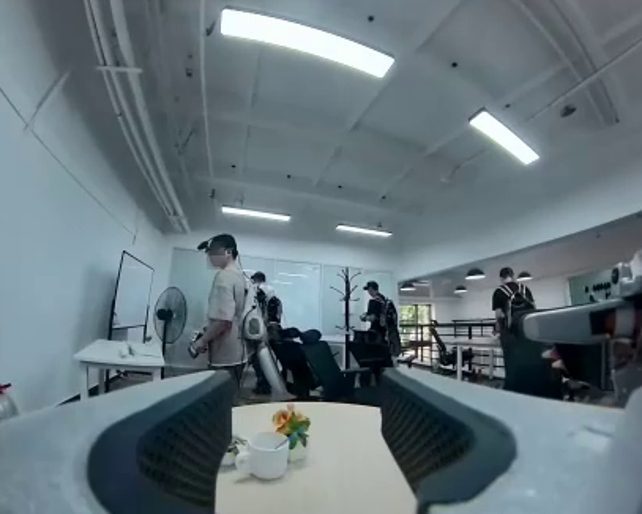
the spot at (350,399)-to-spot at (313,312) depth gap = 3.39 m
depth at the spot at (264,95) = 2.63 m
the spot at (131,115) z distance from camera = 1.60 m
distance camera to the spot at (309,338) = 2.32 m
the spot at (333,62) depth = 2.21 m
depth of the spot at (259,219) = 5.17 m
